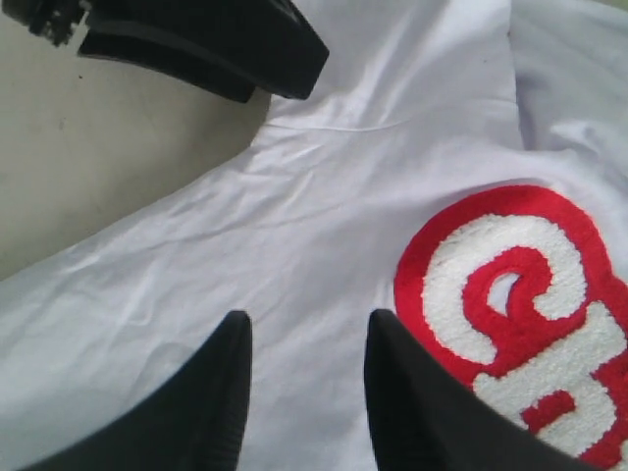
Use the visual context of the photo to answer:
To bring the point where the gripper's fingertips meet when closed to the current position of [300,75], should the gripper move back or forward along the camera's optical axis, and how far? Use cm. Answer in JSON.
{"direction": "forward", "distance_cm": 3.4}

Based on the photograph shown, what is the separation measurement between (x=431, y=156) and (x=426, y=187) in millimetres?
13

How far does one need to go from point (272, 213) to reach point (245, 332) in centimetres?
11.3

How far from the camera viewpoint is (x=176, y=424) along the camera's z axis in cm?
6.9

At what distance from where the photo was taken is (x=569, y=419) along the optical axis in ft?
0.645

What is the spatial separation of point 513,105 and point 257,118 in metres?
0.114

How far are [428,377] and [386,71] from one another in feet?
0.507

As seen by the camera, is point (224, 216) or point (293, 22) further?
point (224, 216)

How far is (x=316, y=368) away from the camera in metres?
0.201

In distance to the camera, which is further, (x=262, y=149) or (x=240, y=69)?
(x=262, y=149)

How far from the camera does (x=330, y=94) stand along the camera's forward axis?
0.215 metres

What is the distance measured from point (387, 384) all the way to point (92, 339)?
0.162 metres

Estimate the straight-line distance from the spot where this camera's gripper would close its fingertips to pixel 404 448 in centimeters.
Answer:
4.4

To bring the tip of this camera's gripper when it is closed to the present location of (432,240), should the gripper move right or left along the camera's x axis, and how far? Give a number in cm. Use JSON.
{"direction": "right", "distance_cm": 4.9}

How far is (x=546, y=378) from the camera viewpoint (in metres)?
0.200

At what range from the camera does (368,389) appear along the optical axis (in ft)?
0.362

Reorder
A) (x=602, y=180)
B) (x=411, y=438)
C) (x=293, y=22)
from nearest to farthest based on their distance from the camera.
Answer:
(x=411, y=438) → (x=293, y=22) → (x=602, y=180)

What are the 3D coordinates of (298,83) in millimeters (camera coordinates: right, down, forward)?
(-4, -42, 155)

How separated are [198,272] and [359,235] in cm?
7.2

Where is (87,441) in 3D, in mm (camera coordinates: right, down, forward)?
(-30, 30, 65)

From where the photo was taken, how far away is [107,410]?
205mm

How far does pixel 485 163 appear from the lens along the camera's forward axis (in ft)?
0.630

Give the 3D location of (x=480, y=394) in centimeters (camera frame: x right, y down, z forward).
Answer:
(6.9, 7.4, 20.1)

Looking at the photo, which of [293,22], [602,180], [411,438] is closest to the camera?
[411,438]

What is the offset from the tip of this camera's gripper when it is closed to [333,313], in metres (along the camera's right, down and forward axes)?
(0.009, 0.009, 0.083)

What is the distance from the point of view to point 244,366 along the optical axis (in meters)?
0.099
